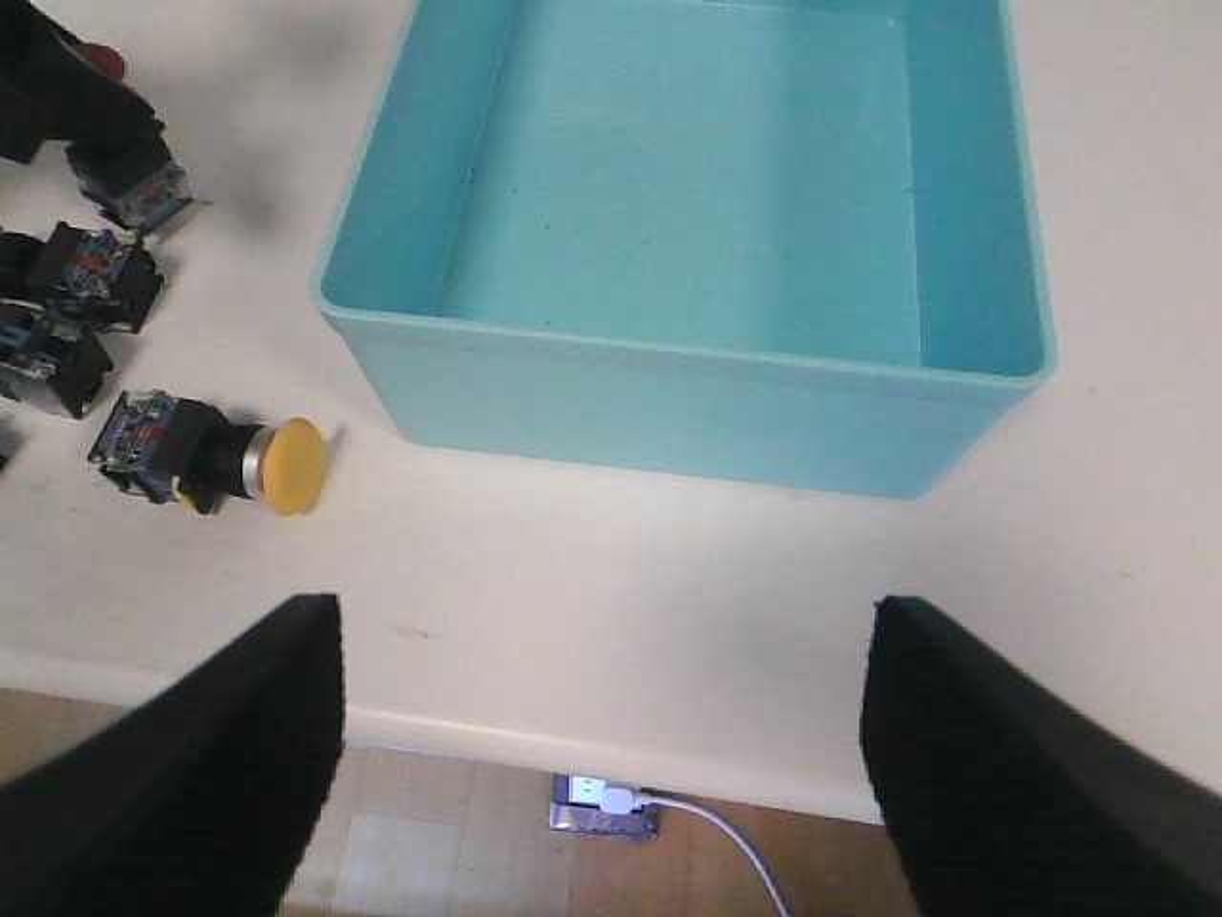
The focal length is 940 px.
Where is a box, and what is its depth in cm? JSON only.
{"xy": [690, 237], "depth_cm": 45.0}
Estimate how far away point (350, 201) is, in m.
0.330
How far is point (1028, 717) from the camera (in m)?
0.085
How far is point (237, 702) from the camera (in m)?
0.087
